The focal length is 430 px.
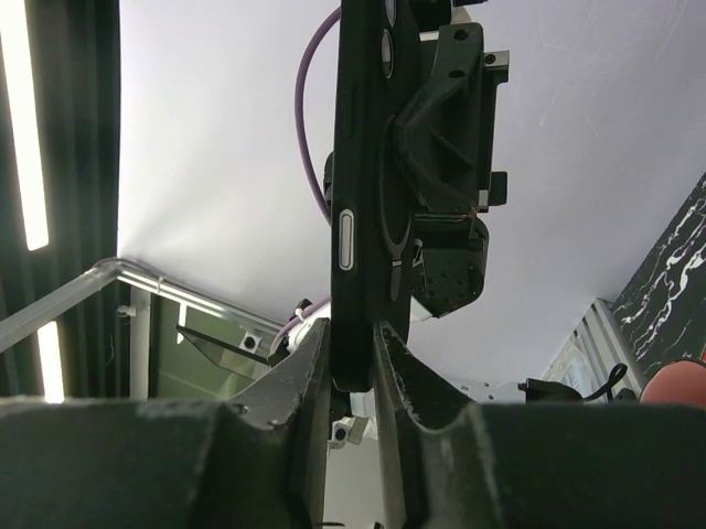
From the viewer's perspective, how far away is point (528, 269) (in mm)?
735

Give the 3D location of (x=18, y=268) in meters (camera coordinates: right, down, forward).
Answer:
(-1.794, -0.004, 2.258)

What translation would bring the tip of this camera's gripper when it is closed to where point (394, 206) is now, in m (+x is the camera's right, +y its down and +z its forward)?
(0.017, -0.045, 0.026)

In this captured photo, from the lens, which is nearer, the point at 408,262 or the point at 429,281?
the point at 408,262

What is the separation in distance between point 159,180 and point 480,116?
76.2 cm

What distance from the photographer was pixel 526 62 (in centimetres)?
59.5

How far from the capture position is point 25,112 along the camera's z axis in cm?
197.3

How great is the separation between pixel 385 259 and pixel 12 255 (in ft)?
8.892

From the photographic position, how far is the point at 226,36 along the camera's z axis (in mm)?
679

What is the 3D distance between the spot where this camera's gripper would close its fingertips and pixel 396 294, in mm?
43

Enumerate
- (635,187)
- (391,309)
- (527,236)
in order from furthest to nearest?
(527,236) → (635,187) → (391,309)

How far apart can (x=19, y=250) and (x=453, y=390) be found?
9.175 ft

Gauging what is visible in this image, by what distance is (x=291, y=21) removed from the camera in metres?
0.644

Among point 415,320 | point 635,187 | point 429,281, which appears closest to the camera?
point 429,281

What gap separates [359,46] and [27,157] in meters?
2.501

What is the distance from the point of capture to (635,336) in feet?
1.903

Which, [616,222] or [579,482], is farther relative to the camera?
[616,222]

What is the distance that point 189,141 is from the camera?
0.785m

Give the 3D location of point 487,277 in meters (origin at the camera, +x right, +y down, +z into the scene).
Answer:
(0.229, 0.014, 0.763)

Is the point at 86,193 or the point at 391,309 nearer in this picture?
the point at 391,309

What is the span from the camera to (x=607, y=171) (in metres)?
0.629

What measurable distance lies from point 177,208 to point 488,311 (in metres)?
0.637

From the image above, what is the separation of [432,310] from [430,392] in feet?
0.970

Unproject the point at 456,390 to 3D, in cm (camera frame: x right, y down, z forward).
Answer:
(2.0, 2.4, 8.6)

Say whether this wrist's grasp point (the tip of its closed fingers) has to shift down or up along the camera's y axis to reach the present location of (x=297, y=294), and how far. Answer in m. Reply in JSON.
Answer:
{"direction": "down", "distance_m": 0.033}

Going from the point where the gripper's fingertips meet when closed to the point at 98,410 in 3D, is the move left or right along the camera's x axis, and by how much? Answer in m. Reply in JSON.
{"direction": "left", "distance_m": 0.019}

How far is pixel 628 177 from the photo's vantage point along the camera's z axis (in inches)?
24.56
